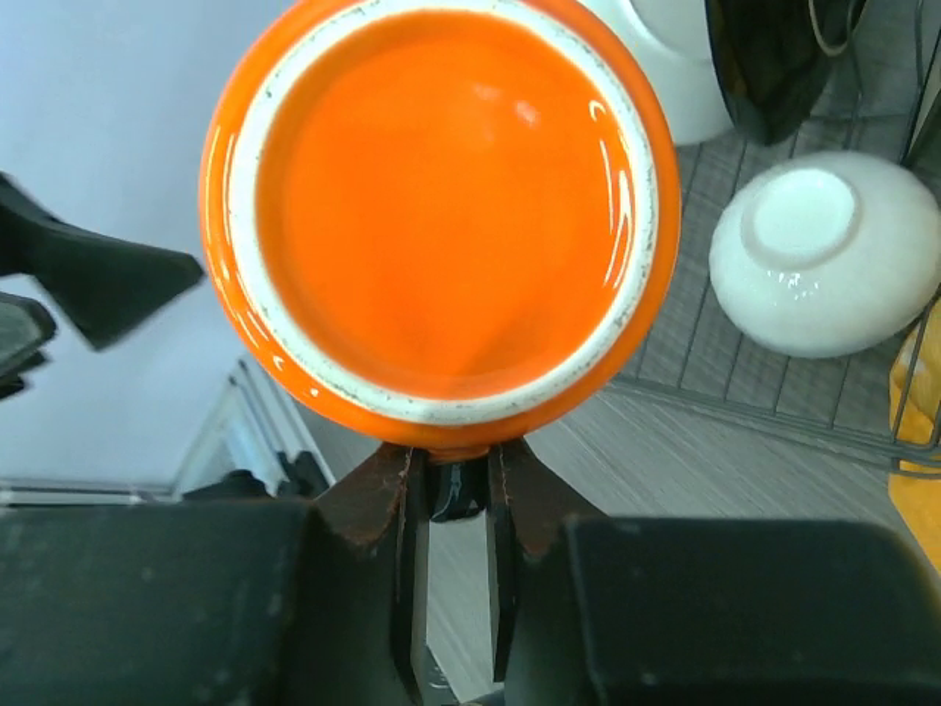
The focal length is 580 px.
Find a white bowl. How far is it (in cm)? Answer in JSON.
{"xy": [825, 256], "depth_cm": 27.9}
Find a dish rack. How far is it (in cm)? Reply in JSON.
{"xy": [697, 364], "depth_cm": 39.7}
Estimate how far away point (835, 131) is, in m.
0.37
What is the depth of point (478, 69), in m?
0.09
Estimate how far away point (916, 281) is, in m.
0.28
